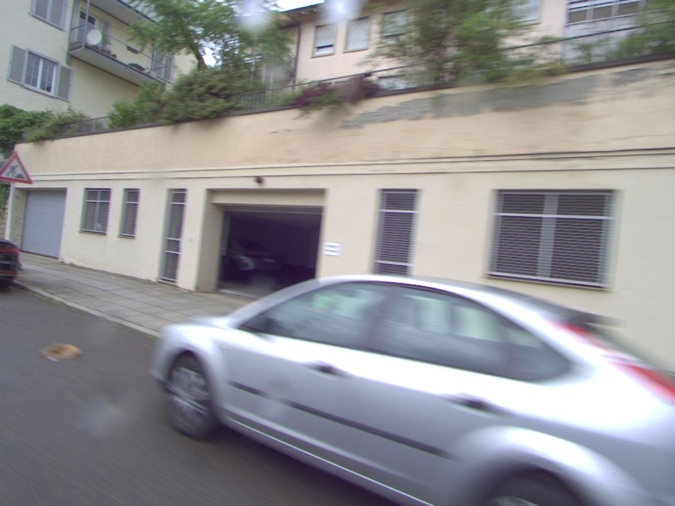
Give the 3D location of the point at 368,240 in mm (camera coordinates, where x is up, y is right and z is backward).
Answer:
(217, 612, -7919)

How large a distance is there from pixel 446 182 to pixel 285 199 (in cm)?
388

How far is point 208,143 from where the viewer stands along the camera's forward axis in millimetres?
10831

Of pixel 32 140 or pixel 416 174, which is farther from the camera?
pixel 32 140

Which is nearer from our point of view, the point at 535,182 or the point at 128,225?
the point at 535,182

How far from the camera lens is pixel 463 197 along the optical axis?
691 centimetres

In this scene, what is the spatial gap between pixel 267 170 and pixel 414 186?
12.2ft

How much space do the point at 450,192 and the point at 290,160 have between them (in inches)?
148

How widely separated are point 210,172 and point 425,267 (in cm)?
627

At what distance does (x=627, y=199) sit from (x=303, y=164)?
5945 mm

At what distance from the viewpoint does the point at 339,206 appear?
27.5 feet

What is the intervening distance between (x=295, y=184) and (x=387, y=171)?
7.33 ft

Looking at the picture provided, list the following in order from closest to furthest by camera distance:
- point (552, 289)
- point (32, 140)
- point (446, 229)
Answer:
point (552, 289) < point (446, 229) < point (32, 140)

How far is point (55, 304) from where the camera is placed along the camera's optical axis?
332 inches

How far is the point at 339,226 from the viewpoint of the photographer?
833 cm

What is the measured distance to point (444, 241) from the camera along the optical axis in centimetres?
706

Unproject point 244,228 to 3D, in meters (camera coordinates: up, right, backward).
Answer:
(1.15, -4.51, -20.76)

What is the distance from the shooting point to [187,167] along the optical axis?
1120 centimetres

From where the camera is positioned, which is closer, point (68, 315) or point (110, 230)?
point (68, 315)

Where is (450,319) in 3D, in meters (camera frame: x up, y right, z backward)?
(-0.53, 0.95, -3.40)

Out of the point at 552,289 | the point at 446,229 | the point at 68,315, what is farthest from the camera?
the point at 68,315

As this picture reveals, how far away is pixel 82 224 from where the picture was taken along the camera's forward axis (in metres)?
14.3

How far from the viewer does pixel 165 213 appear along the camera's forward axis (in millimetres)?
11670
